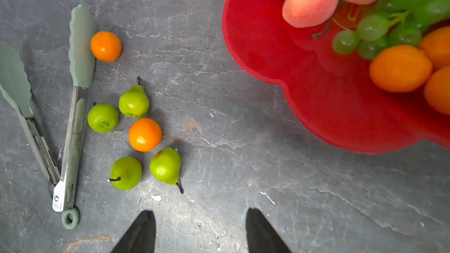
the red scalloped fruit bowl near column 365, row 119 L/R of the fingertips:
right
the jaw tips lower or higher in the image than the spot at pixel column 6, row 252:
higher
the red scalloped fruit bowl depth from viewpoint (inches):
5
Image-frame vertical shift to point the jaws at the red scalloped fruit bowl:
up
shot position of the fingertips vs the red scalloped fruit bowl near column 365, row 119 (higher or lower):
lower
